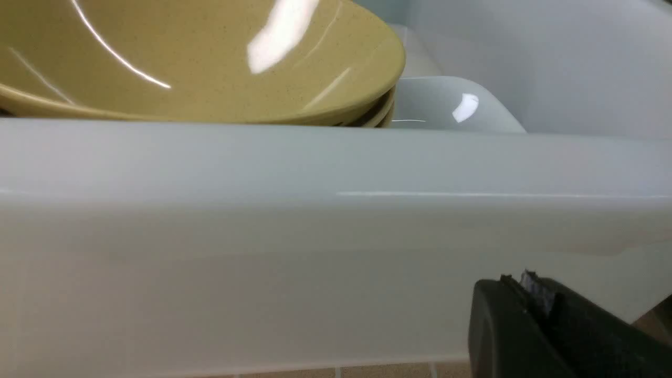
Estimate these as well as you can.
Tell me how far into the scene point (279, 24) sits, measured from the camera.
Looking through the camera, point (279, 24) is about 32.8 centimeters away.
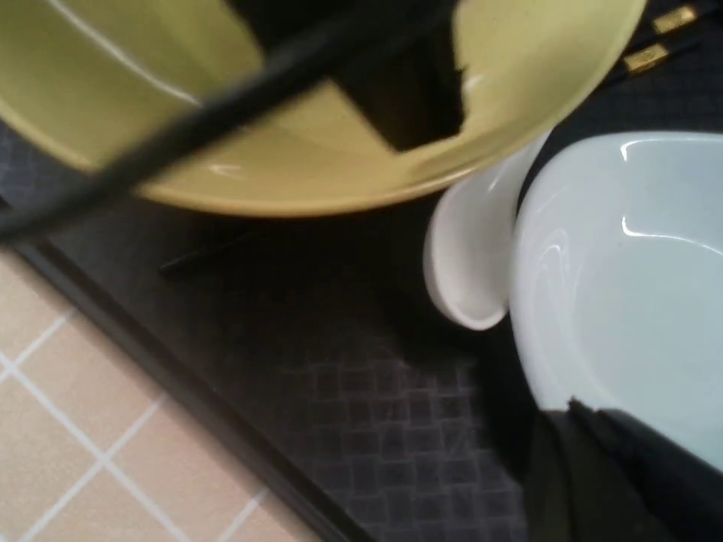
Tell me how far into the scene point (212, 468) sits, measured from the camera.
Looking through the camera, point (212, 468) is about 22.5 centimeters away.
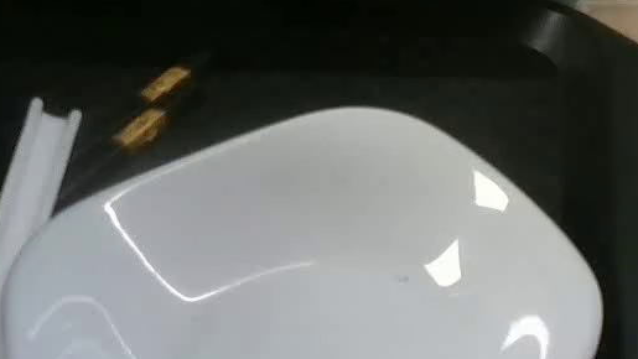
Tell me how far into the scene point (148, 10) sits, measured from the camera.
Looking through the camera, point (148, 10) is about 40.6 centimeters away.
